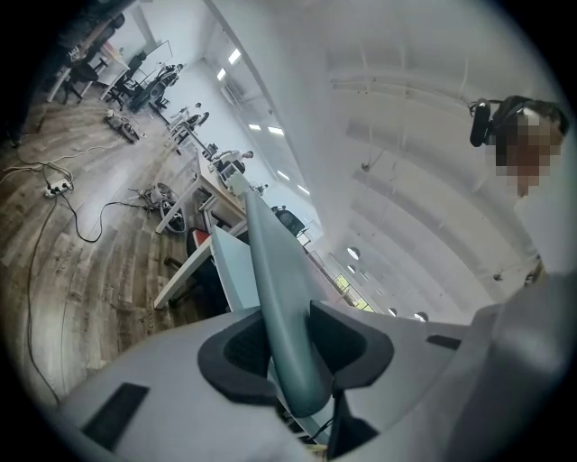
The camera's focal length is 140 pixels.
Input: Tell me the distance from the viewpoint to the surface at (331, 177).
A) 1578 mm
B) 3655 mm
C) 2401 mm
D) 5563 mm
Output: B
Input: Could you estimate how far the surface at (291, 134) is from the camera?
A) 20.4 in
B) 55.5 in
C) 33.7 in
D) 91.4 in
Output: D
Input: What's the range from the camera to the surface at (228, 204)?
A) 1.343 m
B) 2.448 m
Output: A
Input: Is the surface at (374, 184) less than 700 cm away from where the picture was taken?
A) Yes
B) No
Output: A
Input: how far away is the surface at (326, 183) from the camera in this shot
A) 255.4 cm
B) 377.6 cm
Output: B
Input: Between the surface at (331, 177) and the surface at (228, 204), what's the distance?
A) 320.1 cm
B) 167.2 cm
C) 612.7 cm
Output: A
